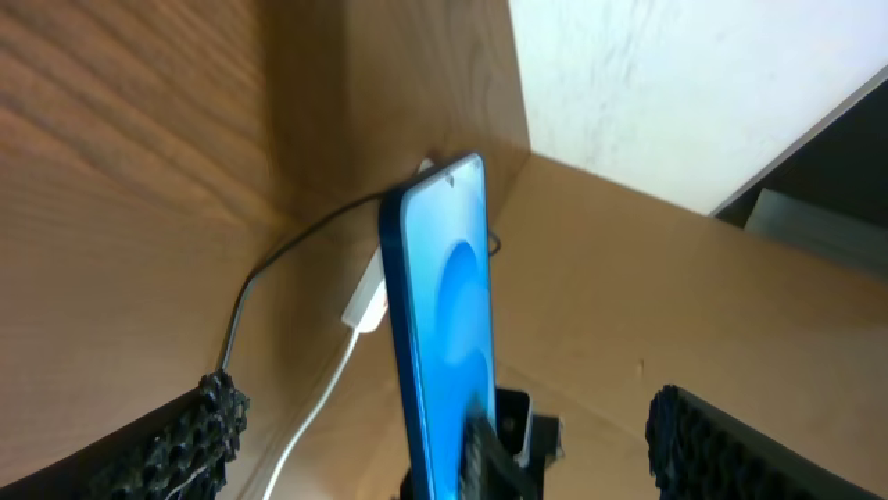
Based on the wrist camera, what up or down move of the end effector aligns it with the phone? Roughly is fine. The up/down move of the end effector in its own frame that lines it up with the phone is 2 centimeters up.
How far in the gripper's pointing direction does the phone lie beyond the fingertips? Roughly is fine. In the gripper's forward direction, the gap from the tips to the phone measures 6 centimeters.
